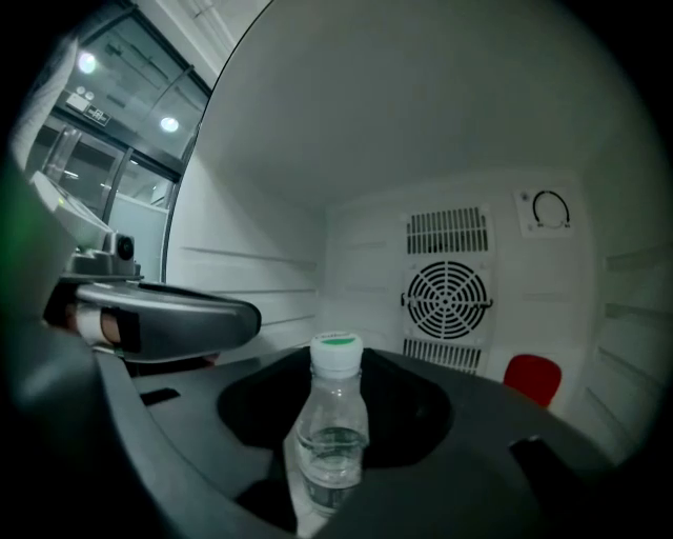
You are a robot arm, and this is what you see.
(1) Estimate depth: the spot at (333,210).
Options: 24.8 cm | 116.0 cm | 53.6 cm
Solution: 24.8 cm
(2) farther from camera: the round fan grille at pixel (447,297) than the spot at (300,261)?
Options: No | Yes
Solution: No
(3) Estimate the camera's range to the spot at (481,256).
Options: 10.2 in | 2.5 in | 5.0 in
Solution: 5.0 in
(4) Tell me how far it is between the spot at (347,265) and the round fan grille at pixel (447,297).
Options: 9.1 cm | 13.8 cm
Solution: 13.8 cm
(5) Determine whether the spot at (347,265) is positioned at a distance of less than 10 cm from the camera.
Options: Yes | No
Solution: No
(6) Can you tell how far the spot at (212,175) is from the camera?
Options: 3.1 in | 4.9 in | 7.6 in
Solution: 4.9 in
